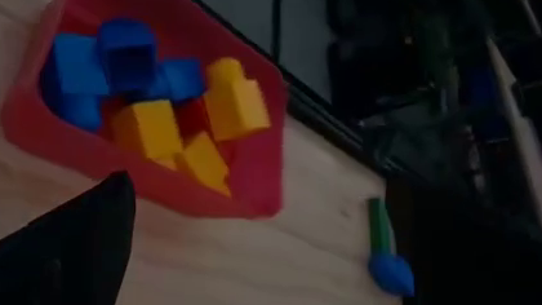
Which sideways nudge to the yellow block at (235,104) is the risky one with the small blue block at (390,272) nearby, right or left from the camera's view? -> right
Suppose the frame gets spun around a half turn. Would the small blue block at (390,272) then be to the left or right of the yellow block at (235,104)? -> left
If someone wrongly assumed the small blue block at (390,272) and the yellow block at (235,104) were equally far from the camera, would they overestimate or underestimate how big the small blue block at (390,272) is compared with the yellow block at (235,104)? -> underestimate
